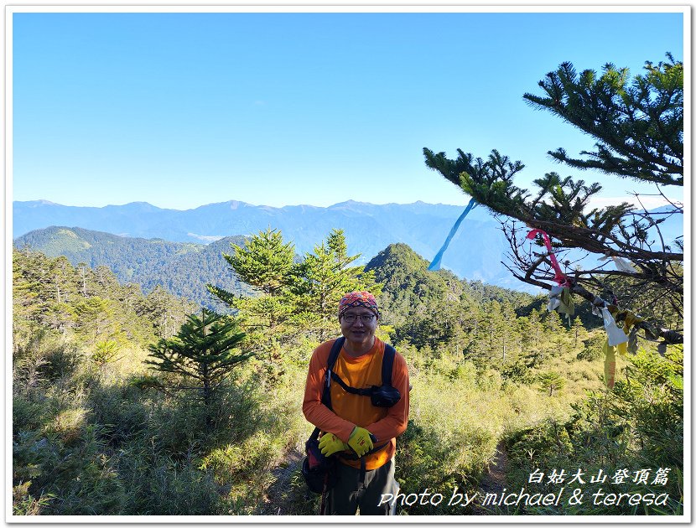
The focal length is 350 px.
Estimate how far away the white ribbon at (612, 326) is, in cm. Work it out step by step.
Opposite edges: (605, 306), (615, 346)
True size ≈ 34.5 cm
Apparent size = √((615 − 605)² + (346 − 306)²) = 41 px
Distance from the camera = focal length × true size ÷ apparent size = 350 × 34.5 ÷ 41 = 294.5 cm
